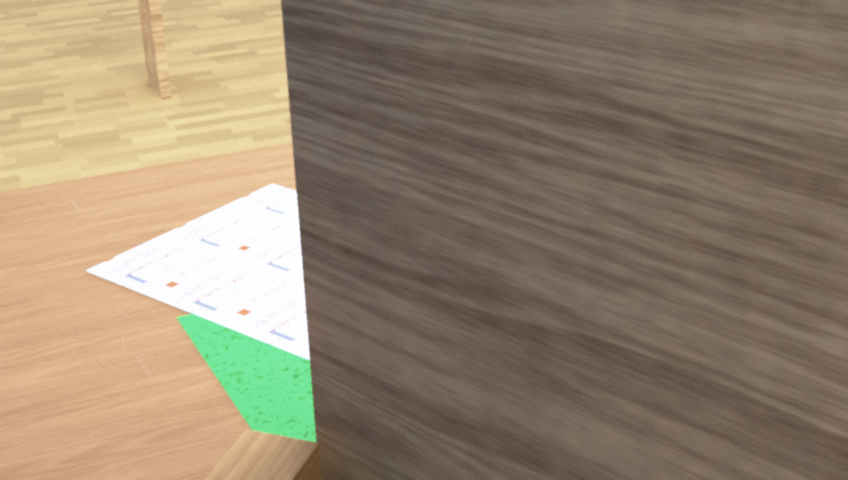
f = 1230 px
the point at (31, 457) further from lens than the point at (810, 189)
Reply YES or NO. YES
Checking: how far is the point at (526, 357) from my camera right now? Reply in plain English. The point at (526, 357) appears at a camera distance of 54.7 cm.
What is the distance between the camera and the point at (571, 12)? Reply in plain English. The range from the camera to the point at (571, 12) is 46.6 cm.
Assess if the point at (55, 22) is at a larger distance from the camera than the point at (486, 159). Reply YES or NO. YES
Taking 200 cm as the threshold, is the point at (219, 197) beyond it from the camera? Reply YES or NO. NO
Estimate the true distance between the point at (571, 12) and the point at (219, 197). Reply in plain English. The point at (571, 12) and the point at (219, 197) sit about 67.3 cm from each other.
